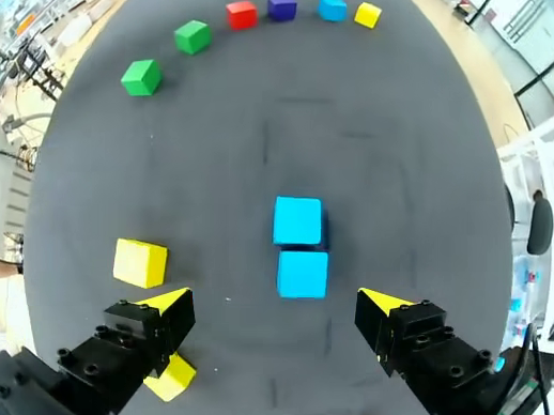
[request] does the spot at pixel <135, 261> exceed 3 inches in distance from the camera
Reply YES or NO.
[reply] YES
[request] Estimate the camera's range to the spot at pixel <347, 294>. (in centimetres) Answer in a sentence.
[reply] In this image, the depth of the spot at pixel <347, 294> is roughly 16.4 centimetres.
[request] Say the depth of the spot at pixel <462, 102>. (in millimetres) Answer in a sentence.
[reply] The depth of the spot at pixel <462, 102> is 216 millimetres.
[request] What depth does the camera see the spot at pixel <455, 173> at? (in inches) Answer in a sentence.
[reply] Relative to the camera, the spot at pixel <455, 173> sits at a depth of 7.5 inches.
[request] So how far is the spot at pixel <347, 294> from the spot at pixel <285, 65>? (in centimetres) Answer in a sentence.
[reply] The distance from the spot at pixel <347, 294> to the spot at pixel <285, 65> is 22.9 centimetres.
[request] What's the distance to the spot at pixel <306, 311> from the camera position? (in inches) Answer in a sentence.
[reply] The estimated depth of the spot at pixel <306, 311> from the camera is 6.3 inches.
